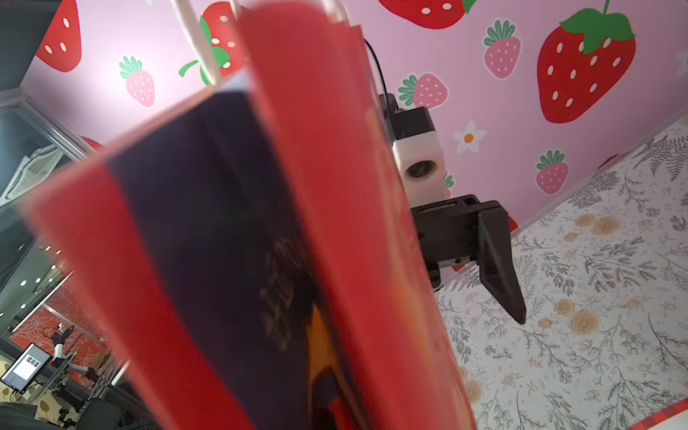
1. How much distance separates the camera from pixel (662,179)?
67.8 centimeters
2. What is the Euclidean distance between pixel (69,150) and pixel (662,179)?
113.5 centimeters
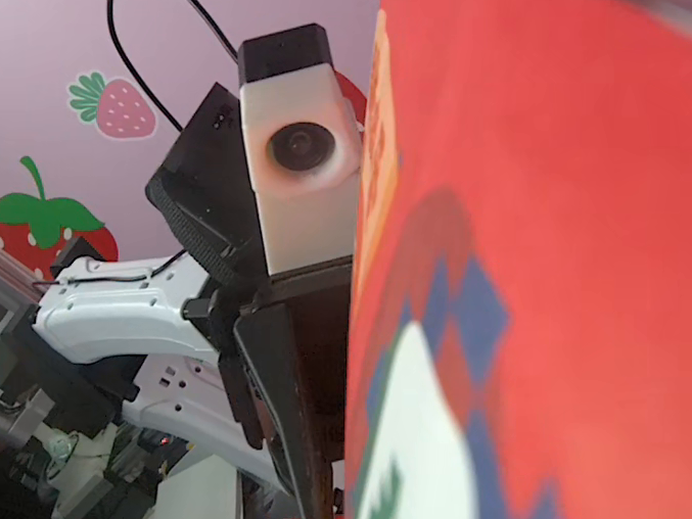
3. How much distance separates the camera from pixel (369,421)?
9.3 centimeters
4. What is the Euclidean distance between pixel (332,123) and pixel (369,421)?
13.5 centimeters
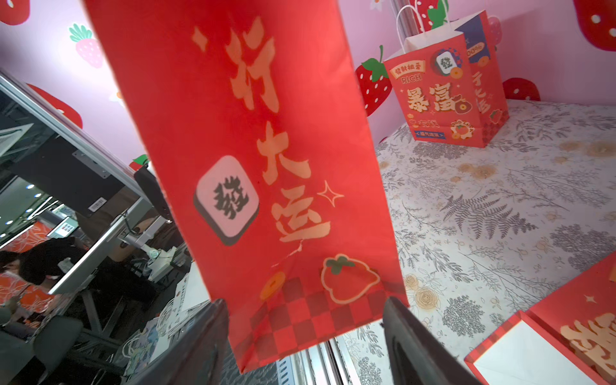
5. How much distance separates the camera from pixel (539,38)?
47.6 centimeters
6. What is the Euclidean distance between pixel (539,38) and pixel (463,101)?
18.6 centimeters
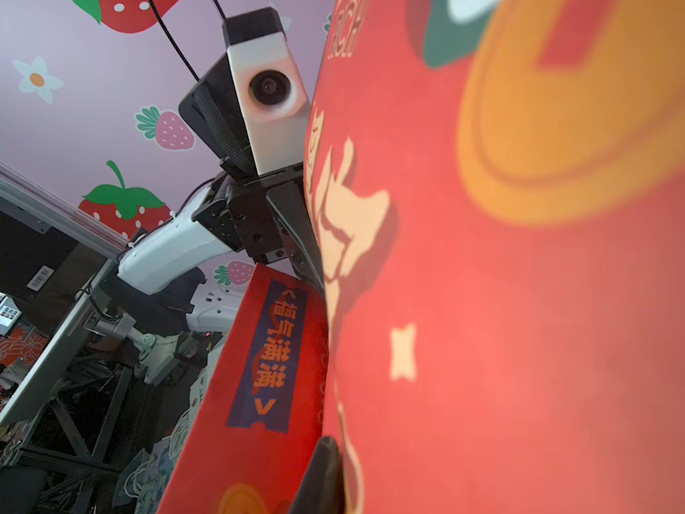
7. How much distance separates the camera from pixel (29,392)?
72.9 centimeters
8. What is the Euclidean distance between pixel (146,228) and pixel (147,351)?
78.2 centimeters
